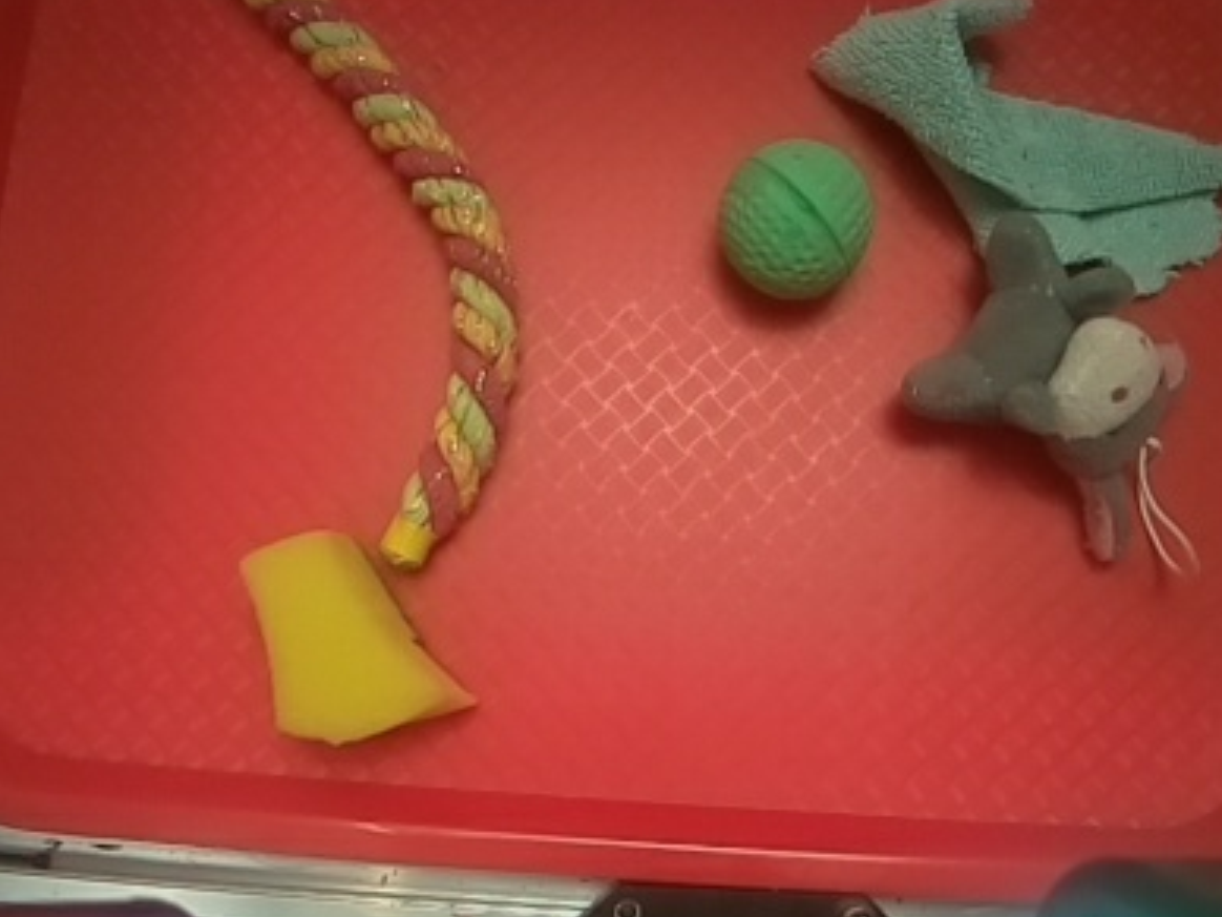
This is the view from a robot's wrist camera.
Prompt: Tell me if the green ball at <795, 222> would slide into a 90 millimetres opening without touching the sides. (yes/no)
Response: yes

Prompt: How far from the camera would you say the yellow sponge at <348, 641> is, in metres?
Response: around 0.258 metres

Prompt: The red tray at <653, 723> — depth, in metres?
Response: around 0.283 metres

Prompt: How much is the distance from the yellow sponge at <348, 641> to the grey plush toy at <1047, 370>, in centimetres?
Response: around 18.7 centimetres

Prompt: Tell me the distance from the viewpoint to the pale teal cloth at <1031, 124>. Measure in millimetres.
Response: around 280 millimetres

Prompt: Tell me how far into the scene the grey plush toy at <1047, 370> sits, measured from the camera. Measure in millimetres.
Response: around 258 millimetres

